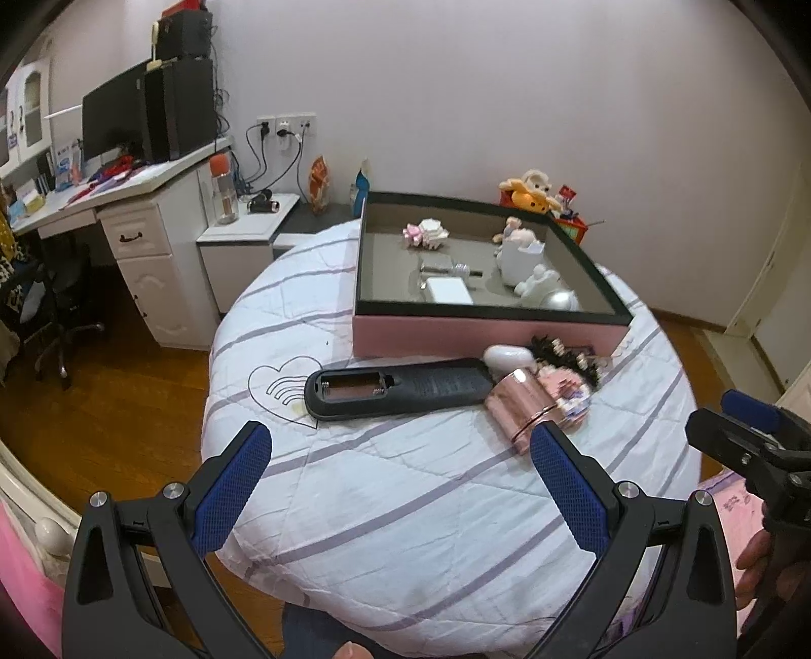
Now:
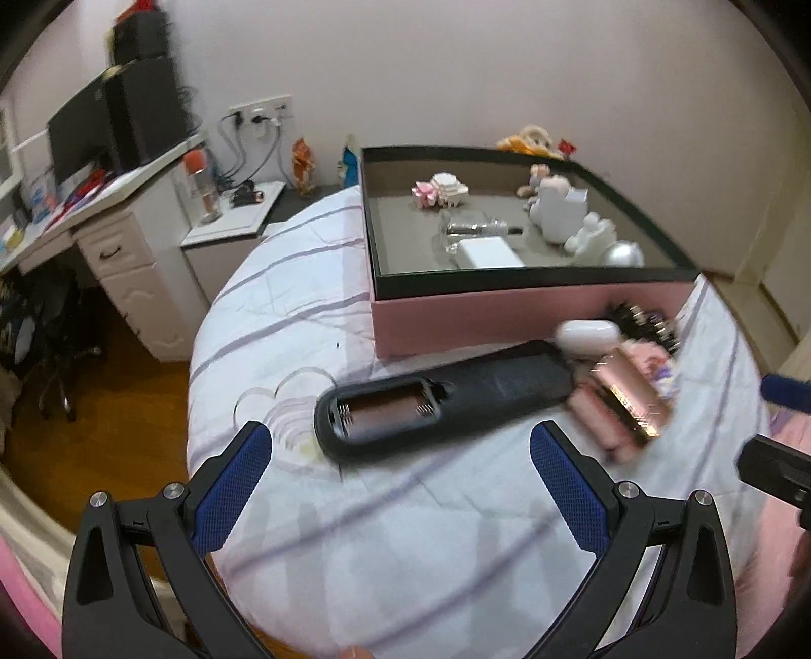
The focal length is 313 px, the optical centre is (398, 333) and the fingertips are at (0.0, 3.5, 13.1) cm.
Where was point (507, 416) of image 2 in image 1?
[436, 404]
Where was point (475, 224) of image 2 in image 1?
[444, 266]
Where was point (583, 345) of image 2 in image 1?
[502, 364]
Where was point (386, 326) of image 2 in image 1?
[362, 334]
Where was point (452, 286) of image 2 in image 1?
[408, 312]
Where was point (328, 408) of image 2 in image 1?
[315, 381]
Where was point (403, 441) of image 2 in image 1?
[362, 410]
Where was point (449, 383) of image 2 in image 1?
[397, 376]
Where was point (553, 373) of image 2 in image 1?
[478, 382]
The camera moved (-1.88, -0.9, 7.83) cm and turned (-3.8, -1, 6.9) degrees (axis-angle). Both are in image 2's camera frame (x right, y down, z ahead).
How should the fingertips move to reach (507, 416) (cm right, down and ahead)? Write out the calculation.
Same point in image 1: (436, 404)
Lens distortion: too large to triangulate
Depth by eye ≈ 15.1 cm
Right of the camera ≈ 5.6 cm
Down from the camera ≈ 4.3 cm
Offset = (right, down, depth) − fingertips = (5.6, 4.3, 15.1) − (0.0, 3.5, 13.1) = (5.6, 0.8, 2.0) cm
Would the fingertips close on that exact spot? no
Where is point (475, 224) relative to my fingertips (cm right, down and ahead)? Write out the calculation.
Same point in image 1: (444, 266)
Lens distortion: too large to triangulate
Depth by eye ≈ 23.6 cm
Right of the camera ≈ 6.3 cm
Down from the camera ≈ -8.8 cm
Offset = (right, down, depth) − fingertips = (6.3, -8.8, 23.6) − (0.0, 3.5, 13.1) = (6.3, -12.3, 10.5) cm
Would the fingertips close on that exact spot? no
